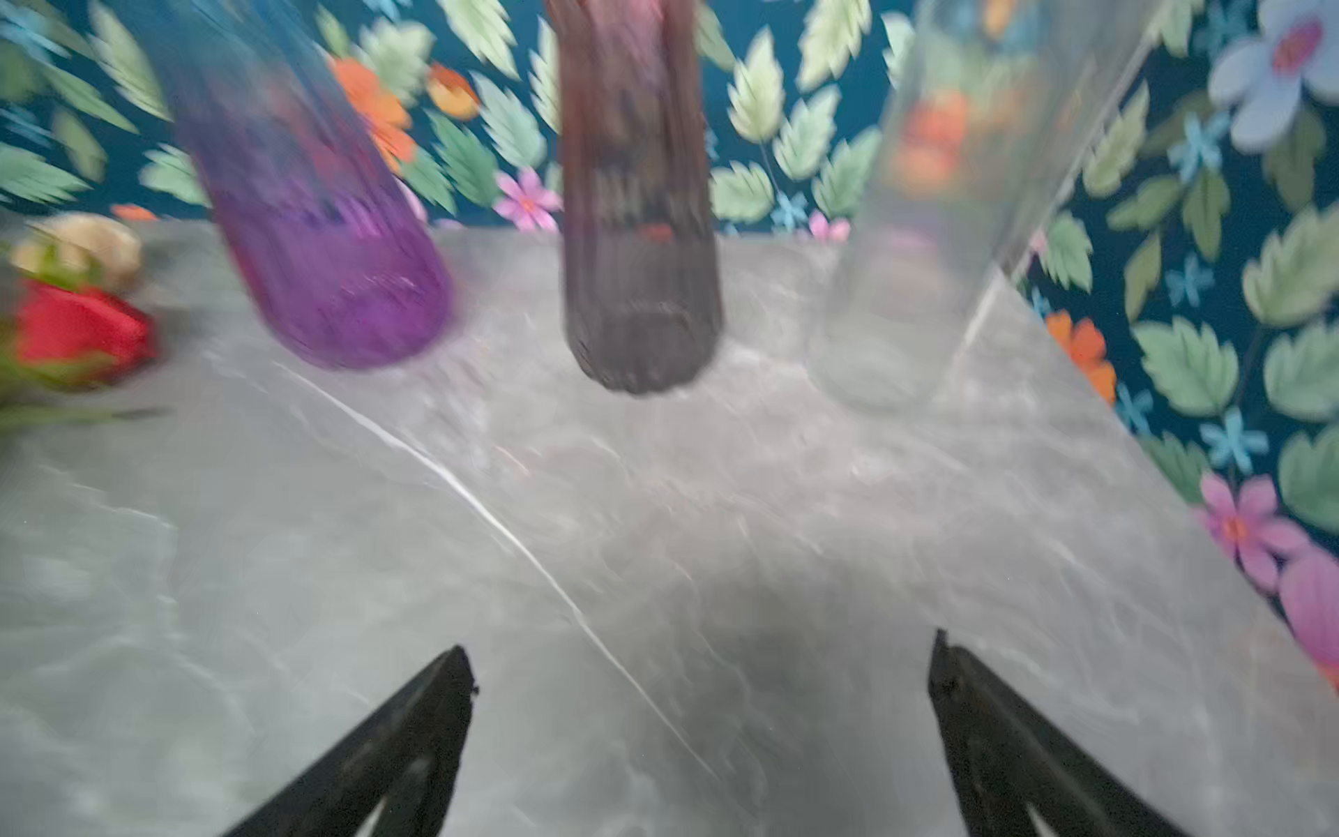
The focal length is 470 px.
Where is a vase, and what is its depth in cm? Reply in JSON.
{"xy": [644, 318], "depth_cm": 26.3}
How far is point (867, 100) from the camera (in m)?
0.402
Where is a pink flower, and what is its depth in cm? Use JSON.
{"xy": [527, 204], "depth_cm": 45.1}
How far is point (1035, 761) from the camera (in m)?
0.062
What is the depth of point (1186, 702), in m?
0.193
